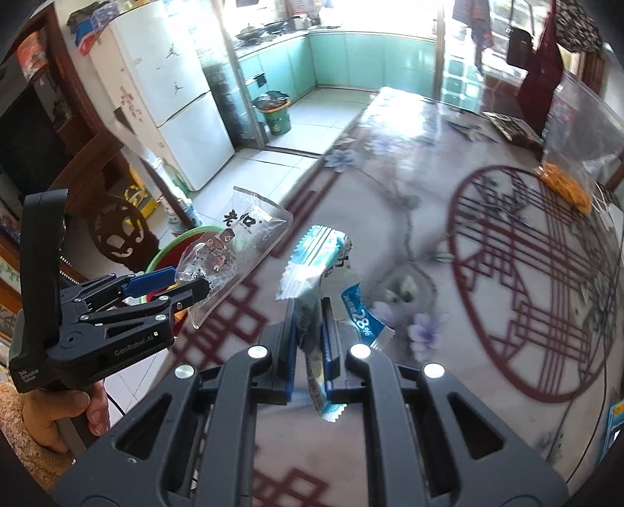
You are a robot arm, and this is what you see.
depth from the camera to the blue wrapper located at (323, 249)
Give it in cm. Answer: ~10.8 centimeters
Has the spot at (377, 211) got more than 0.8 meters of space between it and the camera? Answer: no
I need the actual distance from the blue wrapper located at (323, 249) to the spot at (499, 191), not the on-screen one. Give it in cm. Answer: ~38.8 centimeters
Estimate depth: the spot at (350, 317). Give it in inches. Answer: ~4.9 inches
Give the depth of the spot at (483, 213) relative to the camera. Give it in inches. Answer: ~11.5 inches
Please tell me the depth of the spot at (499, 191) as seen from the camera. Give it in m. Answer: ~0.311 meters
